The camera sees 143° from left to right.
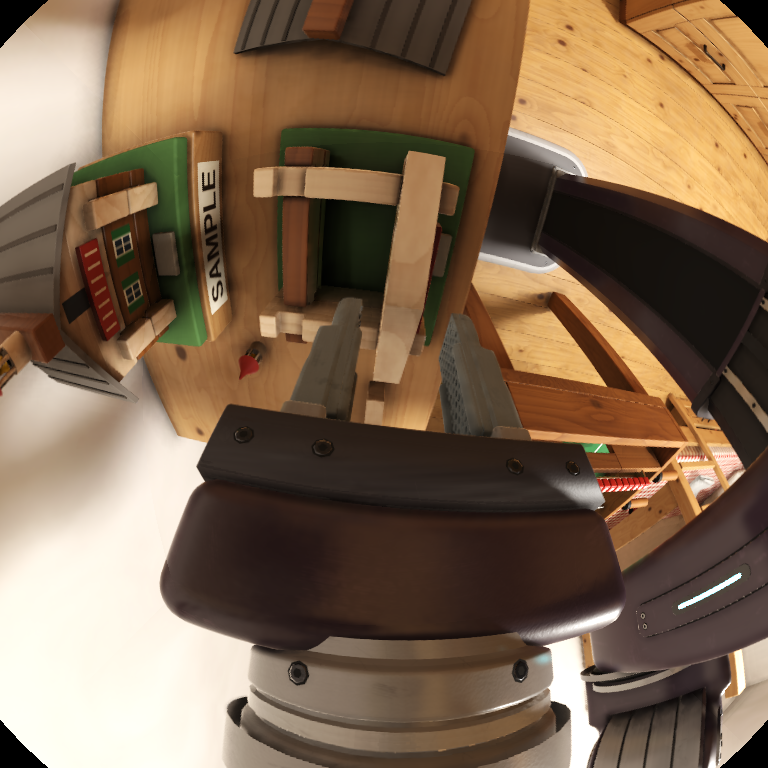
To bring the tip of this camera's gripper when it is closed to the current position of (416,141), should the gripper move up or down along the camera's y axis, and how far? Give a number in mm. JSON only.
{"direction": "up", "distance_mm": 164}

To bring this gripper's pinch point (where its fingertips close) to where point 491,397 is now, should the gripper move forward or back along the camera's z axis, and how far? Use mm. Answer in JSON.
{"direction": "back", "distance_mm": 54}

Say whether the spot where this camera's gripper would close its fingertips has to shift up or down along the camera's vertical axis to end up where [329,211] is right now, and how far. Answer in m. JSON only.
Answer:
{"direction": "up", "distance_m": 0.120}

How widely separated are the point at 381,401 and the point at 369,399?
0.014m

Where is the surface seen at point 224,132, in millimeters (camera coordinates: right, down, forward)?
(-147, -232, 189)

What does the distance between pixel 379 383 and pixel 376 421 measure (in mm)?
47

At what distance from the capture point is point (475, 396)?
3.86 inches

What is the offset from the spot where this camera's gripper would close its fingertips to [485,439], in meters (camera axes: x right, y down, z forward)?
(0.015, 0.040, -0.081)

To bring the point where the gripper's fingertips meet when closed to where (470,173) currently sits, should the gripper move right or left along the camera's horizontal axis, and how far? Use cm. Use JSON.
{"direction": "right", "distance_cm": 6.6}

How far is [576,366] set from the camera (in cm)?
129.2

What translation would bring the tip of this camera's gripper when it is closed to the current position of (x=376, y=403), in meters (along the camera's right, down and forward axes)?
(-0.018, 0.049, 0.196)

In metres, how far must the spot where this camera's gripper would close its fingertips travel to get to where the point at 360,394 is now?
0.245

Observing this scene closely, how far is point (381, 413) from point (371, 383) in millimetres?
40

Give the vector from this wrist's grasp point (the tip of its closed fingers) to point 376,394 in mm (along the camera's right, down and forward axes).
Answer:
(-18, 39, 203)

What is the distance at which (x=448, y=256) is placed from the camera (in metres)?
0.253

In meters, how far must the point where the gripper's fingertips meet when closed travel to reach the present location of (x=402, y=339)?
0.030

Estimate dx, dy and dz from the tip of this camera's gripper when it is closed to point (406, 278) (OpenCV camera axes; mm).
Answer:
(2, -27, 0)

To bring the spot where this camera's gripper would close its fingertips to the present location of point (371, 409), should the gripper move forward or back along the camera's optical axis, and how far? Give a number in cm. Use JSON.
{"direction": "forward", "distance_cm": 19.8}

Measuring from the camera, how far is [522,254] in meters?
0.763

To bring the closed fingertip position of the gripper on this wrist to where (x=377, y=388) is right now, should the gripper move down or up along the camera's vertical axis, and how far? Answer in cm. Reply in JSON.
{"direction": "down", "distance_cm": 3.2}
